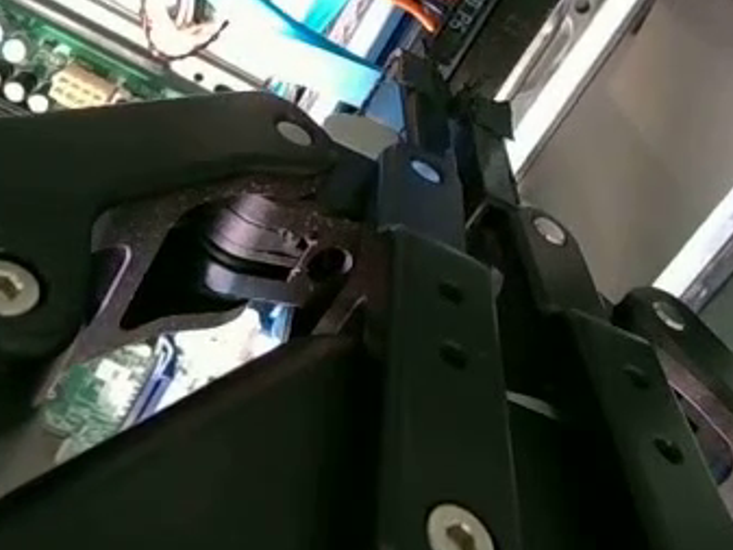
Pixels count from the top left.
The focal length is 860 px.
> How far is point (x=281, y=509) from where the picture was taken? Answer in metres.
The camera is 0.071 m from point (x=281, y=509).
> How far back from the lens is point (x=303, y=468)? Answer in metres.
0.076 m from the camera.
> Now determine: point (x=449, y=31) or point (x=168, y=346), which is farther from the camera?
Point (x=168, y=346) is the more distant one.
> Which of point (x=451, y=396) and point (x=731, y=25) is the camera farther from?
That's point (x=731, y=25).
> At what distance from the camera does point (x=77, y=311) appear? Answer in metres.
The depth is 0.072 m.
